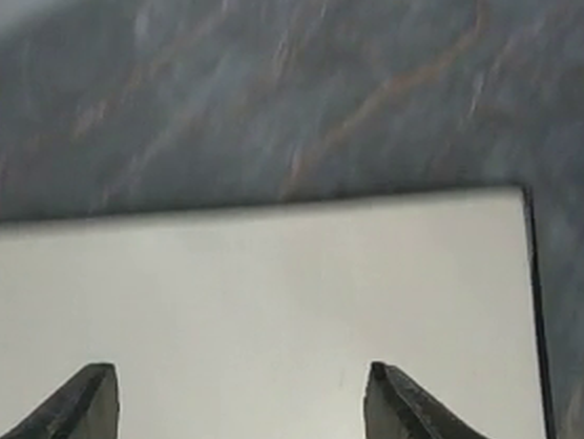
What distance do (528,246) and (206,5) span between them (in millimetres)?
142

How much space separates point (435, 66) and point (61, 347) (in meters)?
0.159

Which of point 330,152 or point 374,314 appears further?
point 330,152

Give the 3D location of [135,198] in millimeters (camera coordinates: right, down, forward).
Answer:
(-55, -7, 286)

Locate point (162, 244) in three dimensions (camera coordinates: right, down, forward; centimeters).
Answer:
(-4.2, 0.8, 26.4)

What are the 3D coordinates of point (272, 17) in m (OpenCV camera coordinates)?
(-0.008, -0.072, 0.301)

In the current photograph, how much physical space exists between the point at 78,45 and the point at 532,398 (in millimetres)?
198

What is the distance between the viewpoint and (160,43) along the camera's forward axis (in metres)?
0.301

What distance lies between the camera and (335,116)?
291mm

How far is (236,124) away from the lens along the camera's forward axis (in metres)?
0.292

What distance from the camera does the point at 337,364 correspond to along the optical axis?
0.253 meters

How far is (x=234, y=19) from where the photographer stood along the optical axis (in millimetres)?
301

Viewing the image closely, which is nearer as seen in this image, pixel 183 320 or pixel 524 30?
pixel 183 320

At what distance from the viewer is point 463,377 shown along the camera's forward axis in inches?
9.79

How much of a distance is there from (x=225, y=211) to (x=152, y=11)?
0.082m

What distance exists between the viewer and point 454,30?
0.973 ft

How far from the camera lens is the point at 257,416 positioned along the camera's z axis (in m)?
0.251

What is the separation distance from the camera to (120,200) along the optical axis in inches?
11.27

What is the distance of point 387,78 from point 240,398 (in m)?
0.122

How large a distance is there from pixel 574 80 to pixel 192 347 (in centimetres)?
15.9

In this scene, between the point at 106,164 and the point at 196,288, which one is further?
the point at 106,164
